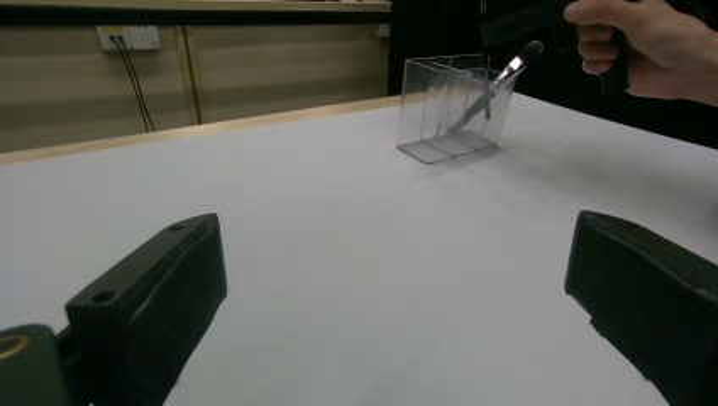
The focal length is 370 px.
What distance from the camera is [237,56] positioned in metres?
1.46

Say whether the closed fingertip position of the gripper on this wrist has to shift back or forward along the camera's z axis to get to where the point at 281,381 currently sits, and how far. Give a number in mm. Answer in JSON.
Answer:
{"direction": "forward", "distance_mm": 63}

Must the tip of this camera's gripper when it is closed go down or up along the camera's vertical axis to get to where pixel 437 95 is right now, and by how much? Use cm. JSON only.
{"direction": "up", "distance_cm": 11.3}

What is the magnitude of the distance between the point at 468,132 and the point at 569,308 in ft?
0.75

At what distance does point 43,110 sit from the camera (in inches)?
45.73

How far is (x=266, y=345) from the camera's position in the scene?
0.631ft

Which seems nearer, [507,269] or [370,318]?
[370,318]

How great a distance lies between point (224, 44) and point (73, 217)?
133.2 cm

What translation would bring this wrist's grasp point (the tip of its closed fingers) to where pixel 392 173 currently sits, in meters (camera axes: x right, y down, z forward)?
(0.024, -0.036, 0.262)

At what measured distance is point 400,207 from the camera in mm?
320

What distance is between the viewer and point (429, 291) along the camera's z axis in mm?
234

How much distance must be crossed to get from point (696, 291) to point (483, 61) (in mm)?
431

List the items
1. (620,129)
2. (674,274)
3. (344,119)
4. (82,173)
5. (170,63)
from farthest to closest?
(170,63), (620,129), (344,119), (82,173), (674,274)

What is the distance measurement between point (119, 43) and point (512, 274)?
1.41 meters

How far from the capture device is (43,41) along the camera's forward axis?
108.9 cm

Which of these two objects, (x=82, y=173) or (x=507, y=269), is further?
(x=82, y=173)

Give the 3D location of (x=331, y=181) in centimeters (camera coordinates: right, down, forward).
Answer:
(-2.5, -2.0, 35.0)

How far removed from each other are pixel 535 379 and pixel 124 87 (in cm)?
149.2

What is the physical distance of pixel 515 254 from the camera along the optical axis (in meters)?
0.27

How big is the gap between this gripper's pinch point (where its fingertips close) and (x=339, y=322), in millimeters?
117

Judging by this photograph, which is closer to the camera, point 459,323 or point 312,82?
point 459,323

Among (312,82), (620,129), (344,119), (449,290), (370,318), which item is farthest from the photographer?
(312,82)

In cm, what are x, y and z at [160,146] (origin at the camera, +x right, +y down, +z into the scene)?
(-21.2, -6.0, 39.2)

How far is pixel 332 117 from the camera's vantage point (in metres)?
0.51

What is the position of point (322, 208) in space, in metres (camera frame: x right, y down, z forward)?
(-0.030, 0.005, 0.310)

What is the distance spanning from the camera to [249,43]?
1468 millimetres

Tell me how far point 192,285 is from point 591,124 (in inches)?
24.65
